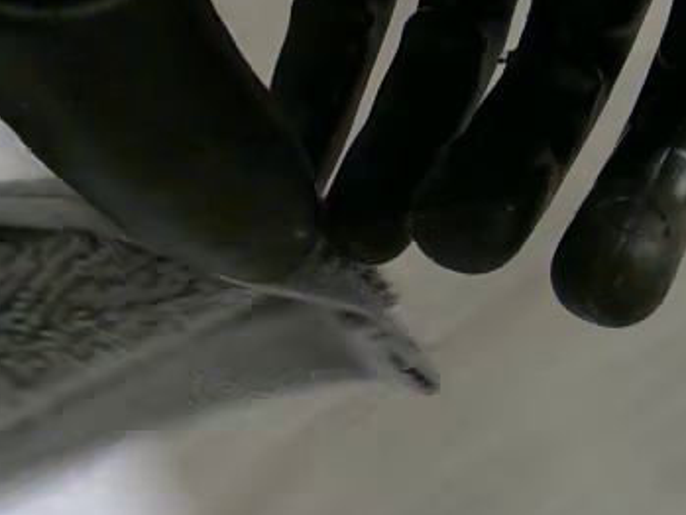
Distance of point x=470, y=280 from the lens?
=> The depth is 0.629 metres.
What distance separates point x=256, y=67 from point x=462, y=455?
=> Around 0.422 metres.
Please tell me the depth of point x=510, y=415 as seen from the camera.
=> Roughly 0.584 metres from the viewpoint.
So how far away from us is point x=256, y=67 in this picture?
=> 0.774 metres from the camera.
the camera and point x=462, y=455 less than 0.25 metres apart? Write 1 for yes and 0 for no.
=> 0
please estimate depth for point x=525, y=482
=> Approximately 0.564 metres.
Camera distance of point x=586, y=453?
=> Approximately 0.554 metres.
